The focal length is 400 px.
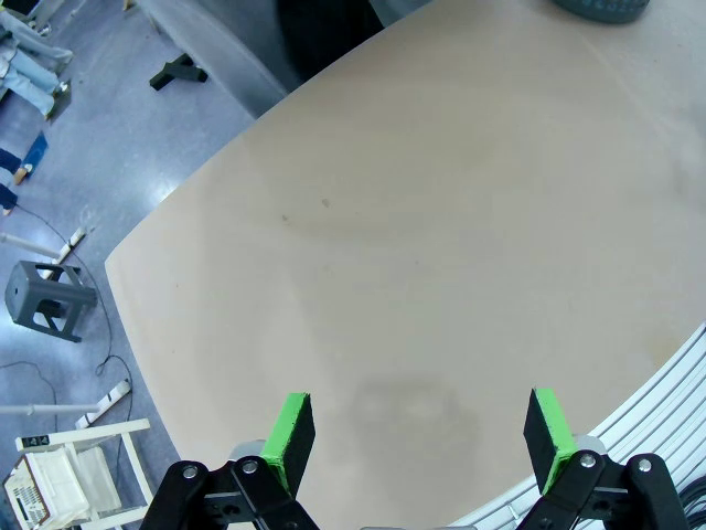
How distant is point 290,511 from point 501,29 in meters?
0.607

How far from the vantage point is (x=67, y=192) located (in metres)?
1.958

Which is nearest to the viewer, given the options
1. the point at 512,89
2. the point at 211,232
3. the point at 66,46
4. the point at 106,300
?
the point at 512,89

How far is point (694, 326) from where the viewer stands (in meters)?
0.336

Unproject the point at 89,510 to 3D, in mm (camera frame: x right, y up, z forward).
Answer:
(-1007, -922, 1086)

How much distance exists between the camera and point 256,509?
0.256ft

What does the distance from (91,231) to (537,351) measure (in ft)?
7.091

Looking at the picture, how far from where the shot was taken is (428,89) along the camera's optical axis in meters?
0.486

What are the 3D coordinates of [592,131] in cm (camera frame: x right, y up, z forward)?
(29.9, 17.1, 41.2)

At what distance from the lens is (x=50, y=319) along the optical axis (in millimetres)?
1645

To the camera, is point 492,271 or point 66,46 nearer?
point 492,271

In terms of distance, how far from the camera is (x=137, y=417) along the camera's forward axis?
1.520 metres

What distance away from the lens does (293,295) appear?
48.3 centimetres

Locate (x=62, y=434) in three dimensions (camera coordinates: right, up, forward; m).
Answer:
(-1.111, -0.629, 1.145)

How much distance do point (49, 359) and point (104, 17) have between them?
8.915 ft

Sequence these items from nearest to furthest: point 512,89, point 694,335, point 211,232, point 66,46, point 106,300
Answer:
point 694,335
point 512,89
point 211,232
point 106,300
point 66,46

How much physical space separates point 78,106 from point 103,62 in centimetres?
36.8

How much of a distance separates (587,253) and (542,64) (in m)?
0.264

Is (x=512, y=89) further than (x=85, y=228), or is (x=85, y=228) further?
(x=85, y=228)

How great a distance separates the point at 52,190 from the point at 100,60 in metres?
1.021

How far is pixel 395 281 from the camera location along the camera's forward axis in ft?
1.479

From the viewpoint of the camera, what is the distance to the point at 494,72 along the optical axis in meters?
0.464

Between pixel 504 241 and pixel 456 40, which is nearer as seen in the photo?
pixel 504 241
